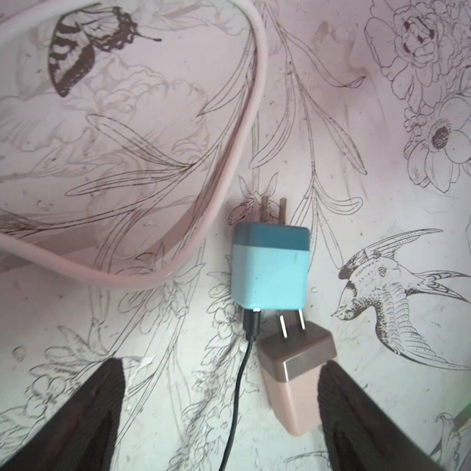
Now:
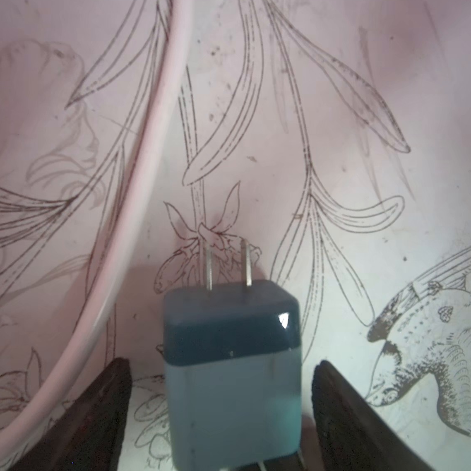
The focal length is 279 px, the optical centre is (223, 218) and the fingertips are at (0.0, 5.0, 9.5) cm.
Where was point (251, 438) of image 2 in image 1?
[284, 292]
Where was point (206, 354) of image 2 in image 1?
[266, 244]
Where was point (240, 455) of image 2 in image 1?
[276, 302]
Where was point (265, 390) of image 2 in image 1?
[291, 269]
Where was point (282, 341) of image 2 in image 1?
[303, 245]
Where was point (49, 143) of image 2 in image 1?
[186, 133]
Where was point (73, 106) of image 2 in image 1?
[200, 116]
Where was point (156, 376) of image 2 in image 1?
[223, 272]
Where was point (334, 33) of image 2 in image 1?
[331, 105]
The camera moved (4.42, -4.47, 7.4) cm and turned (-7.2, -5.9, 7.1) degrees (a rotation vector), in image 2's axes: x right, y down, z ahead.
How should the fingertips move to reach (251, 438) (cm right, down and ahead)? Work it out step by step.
Match in image 1: (284, 292)
Lens distortion: small
Corrected for the turn = (284, 292) rotated by (7.2, 5.9, -7.1) degrees = (320, 247)
Disparity in y = 247 − 438 = -191 px
Pixels from centre = 247 − 218 = 29 px
Depth = (focal length × move down − pixels from centre × move ahead) / disparity = (279 × (-4.47) − 29 × 7.4) / (-191) = (-1247.13 − 214.6) / (-191) = -1461.73 / (-191) = 7.7 cm
Right of the camera ≈ 0.8 cm
Down from the camera ≈ 5.7 cm
Offset = (right, down, depth) − fingertips = (0.8, 5.7, 7.7) − (0.0, 5.0, 9.5) = (0.8, 0.7, -1.8) cm
Is that point where the fingertips would close? yes
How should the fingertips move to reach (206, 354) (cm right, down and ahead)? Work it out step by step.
Match in image 1: (266, 244)
Lens distortion: small
Corrected for the turn = (266, 244) rotated by (7.2, 5.9, -7.1) degrees = (297, 202)
Disparity in y = 202 − 354 = -152 px
Pixels from centre = 202 − 218 = -16 px
Depth = (focal length × move down − pixels from centre × move ahead) / disparity = (279 × (-4.47) − (-16) × 7.4) / (-152) = (-1247.13 − (-118.4)) / (-152) = -1128.73 / (-152) = 7.4 cm
Right of the camera ≈ -0.4 cm
Down from the camera ≈ 3.4 cm
Offset = (right, down, depth) − fingertips = (-0.4, 3.4, 7.4) − (0.0, 5.0, 9.5) = (-0.4, -1.6, -2.1) cm
Is that point where the fingertips would close? no
